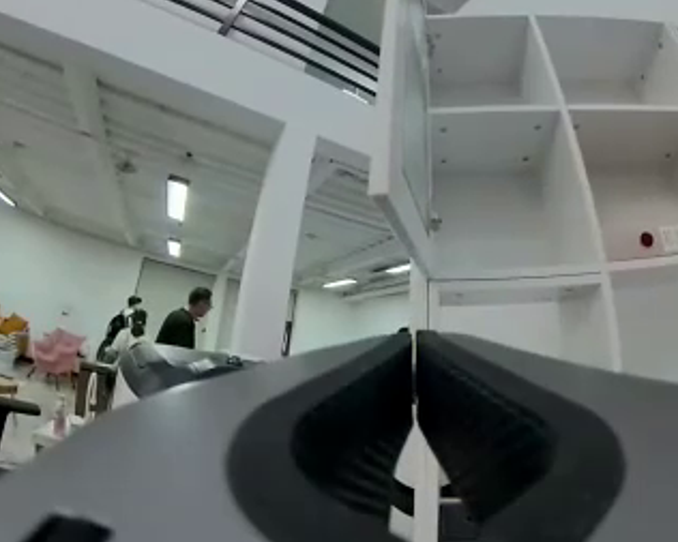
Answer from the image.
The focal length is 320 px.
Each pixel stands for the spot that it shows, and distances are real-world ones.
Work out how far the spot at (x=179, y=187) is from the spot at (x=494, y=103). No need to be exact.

About 9ft, straight-line.

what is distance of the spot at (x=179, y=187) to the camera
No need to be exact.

Roughly 9ft.

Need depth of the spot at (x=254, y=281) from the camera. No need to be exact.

Looks like 5ft.

